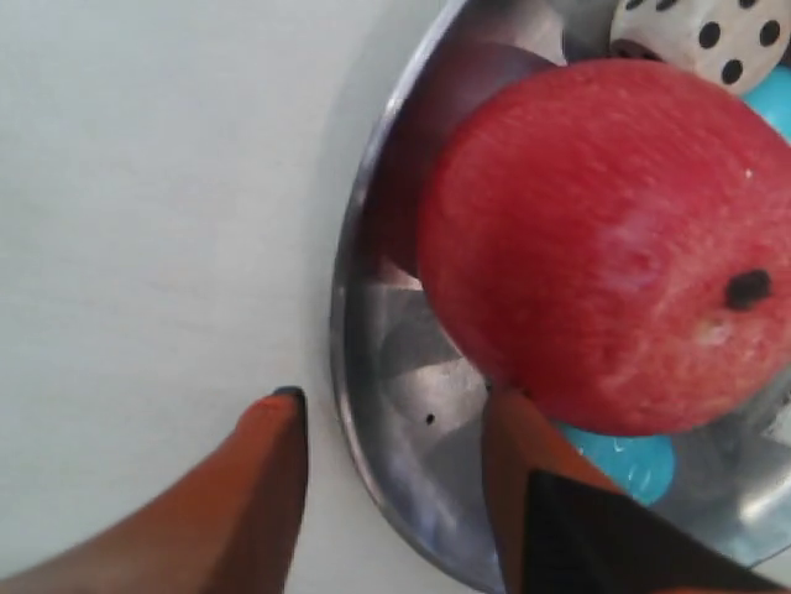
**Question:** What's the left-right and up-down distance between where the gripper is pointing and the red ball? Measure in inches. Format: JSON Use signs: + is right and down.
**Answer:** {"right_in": 1.4, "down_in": -1.6}

